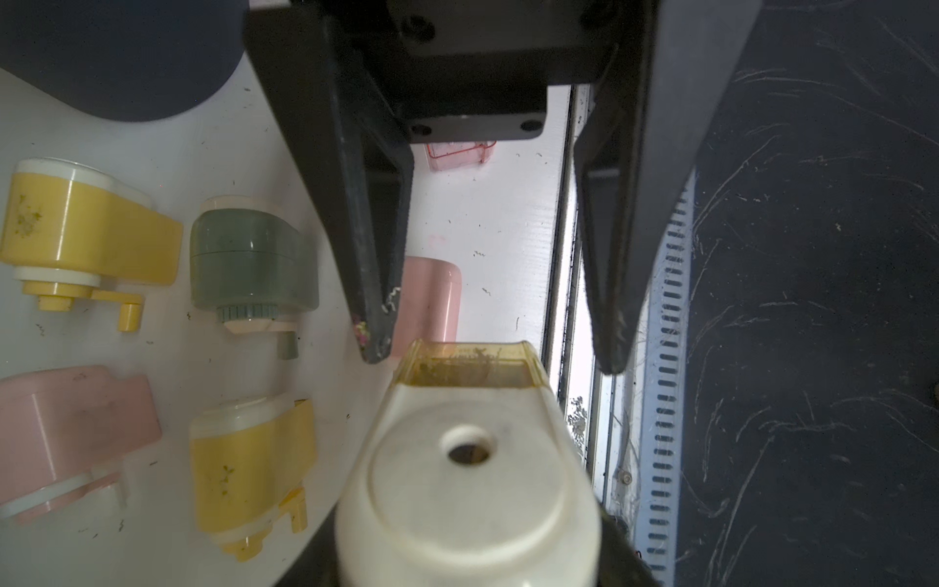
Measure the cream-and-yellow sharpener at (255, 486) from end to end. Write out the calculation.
Physical size: about 8.5 cm
Endpoints: (248, 398), (261, 547)
Apparent size = sqrt((261 - 248)^2 + (547 - 398)^2) = 150 px
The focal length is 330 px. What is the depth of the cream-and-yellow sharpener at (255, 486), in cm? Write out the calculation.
Distance from the camera = focal length * physical size / apparent size = 330 * 8.5 / 150 = 18.7 cm
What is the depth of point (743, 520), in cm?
28.8
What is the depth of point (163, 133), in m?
0.281
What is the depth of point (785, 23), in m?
0.354
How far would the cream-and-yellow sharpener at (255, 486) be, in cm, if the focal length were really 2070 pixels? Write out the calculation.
Distance from the camera = focal length * physical size / apparent size = 2070 * 8.5 / 150 = 117.3 cm
